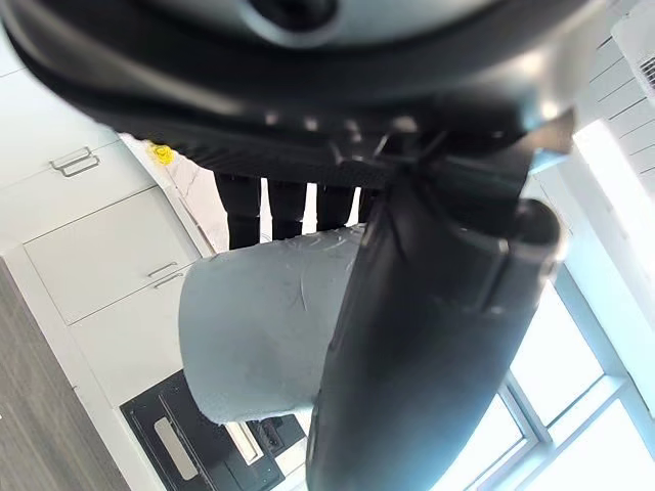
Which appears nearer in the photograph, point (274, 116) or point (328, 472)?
point (274, 116)

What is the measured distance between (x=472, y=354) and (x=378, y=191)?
6.1cm

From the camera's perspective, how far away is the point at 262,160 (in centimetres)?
7.1

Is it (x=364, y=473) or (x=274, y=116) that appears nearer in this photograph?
(x=274, y=116)

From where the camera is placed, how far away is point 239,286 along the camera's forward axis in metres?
0.09

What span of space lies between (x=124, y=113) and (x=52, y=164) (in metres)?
1.51

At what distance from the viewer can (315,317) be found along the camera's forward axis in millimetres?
85

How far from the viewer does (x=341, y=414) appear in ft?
0.22

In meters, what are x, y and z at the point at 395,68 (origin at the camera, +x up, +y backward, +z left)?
(0.027, -0.044, -0.008)

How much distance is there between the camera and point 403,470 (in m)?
0.07

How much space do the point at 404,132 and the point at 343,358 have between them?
0.04 metres

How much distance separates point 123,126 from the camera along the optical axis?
5.4 centimetres

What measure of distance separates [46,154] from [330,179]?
1464 millimetres

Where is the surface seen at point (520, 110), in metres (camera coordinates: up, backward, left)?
(0.023, -0.048, -0.028)

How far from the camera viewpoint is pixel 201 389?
92 mm

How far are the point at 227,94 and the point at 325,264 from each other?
0.171 feet

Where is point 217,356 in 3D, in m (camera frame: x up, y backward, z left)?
(-0.029, -0.089, 0.035)

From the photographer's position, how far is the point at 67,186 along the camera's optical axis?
1.25 m

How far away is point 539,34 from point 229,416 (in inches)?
4.30

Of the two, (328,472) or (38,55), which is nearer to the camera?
(38,55)

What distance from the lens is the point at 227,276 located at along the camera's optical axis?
9.5 cm
